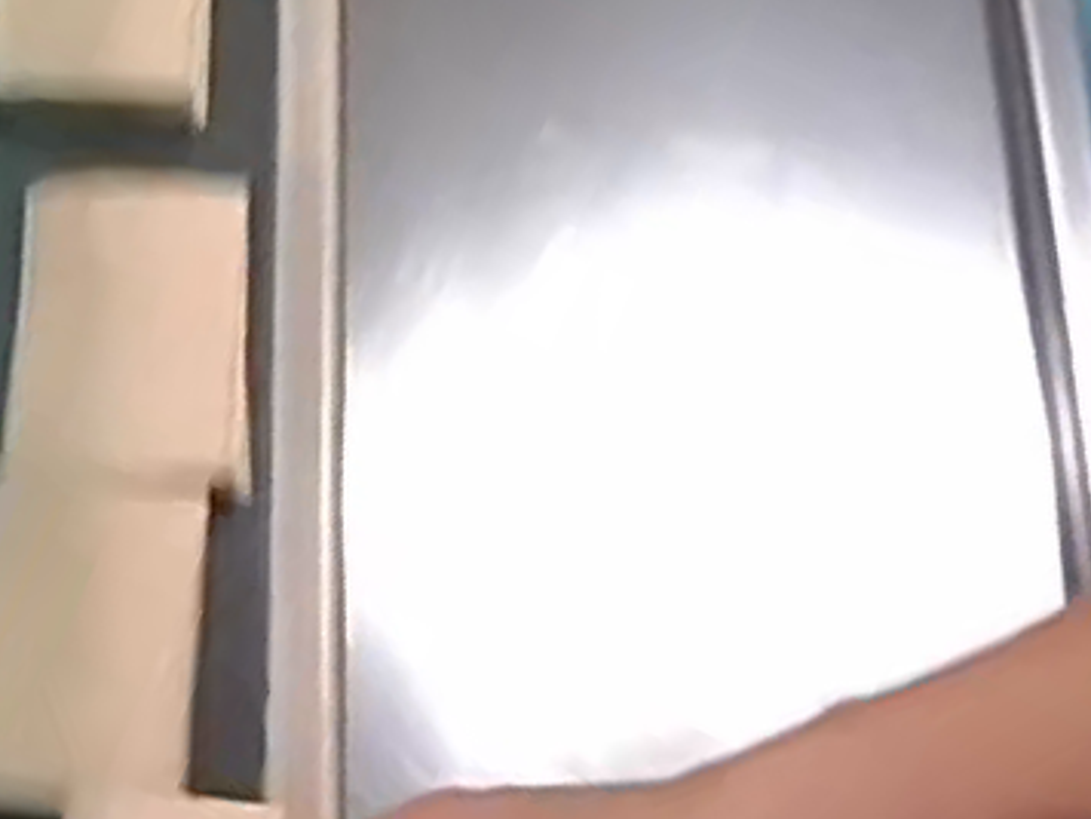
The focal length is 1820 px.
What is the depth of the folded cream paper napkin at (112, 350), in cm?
57.4
